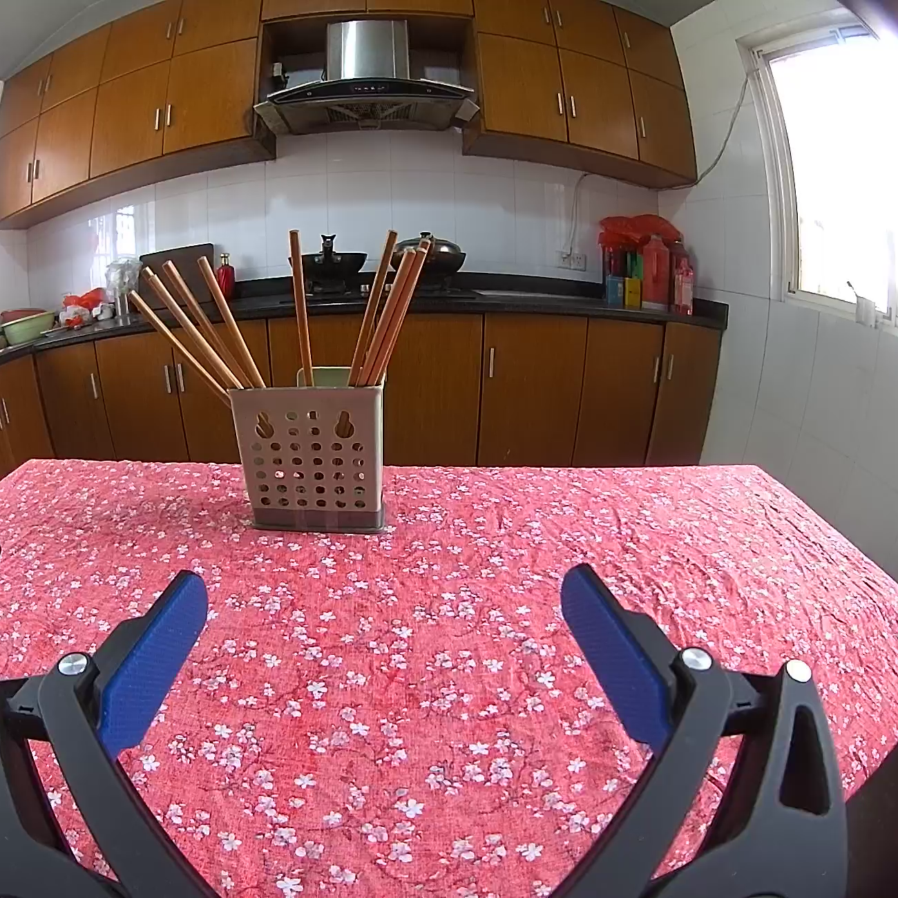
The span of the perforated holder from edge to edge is 127 mm.
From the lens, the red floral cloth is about 215 mm away.
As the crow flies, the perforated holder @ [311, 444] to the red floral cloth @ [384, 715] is 225 mm.
